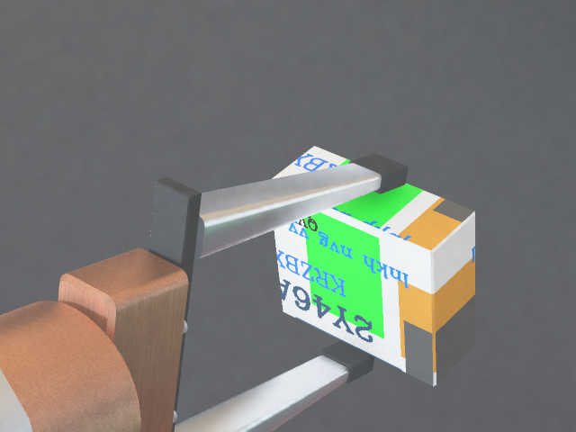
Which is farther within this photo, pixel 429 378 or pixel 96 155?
pixel 96 155

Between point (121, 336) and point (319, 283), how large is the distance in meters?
0.151

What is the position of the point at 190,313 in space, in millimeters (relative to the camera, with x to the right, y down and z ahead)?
(-116, 116, 1662)

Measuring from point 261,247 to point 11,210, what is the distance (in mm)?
303

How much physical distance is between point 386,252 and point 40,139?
1229 mm

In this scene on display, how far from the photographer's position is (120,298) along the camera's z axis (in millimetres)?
422

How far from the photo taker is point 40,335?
0.408 m

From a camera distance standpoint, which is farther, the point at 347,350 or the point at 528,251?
the point at 528,251

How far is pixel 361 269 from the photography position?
1.773 feet

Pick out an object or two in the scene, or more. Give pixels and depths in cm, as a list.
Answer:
- box (383, 274): 53.3 cm

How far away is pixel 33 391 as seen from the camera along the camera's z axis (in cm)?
39.1

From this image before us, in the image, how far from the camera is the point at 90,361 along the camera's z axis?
0.409 m

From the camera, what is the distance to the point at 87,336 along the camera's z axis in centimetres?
41.5

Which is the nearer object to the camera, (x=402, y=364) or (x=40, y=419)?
(x=40, y=419)

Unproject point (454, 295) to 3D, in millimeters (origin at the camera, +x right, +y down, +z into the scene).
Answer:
(64, 30, 535)

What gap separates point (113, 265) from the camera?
0.440 m

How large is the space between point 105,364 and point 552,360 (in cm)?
132.7

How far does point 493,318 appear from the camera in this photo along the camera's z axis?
1.687m
